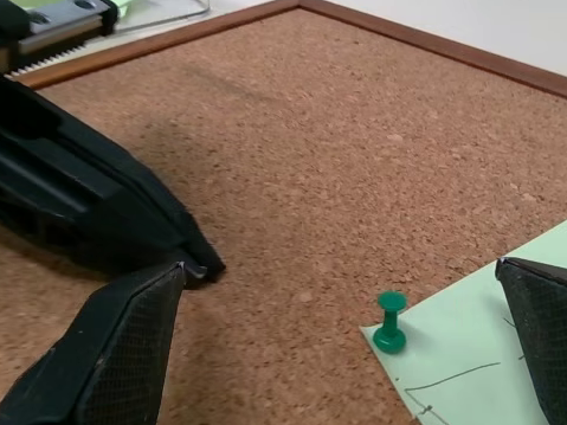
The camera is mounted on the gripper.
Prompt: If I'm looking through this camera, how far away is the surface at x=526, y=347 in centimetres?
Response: 9.1 centimeters.

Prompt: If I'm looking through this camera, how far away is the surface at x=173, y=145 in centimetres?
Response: 18.0 centimeters.

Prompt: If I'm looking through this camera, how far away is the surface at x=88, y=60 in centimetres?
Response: 23.7 centimeters.

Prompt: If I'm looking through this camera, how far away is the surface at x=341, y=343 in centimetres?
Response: 11.0 centimeters.

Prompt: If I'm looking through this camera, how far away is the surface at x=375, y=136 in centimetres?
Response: 18.1 centimeters.

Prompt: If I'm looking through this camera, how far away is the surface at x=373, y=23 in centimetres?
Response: 27.2 centimeters.

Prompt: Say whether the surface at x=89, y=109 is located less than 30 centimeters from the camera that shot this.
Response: Yes.

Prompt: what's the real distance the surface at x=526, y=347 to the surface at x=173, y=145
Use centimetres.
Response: 13.8 centimeters.

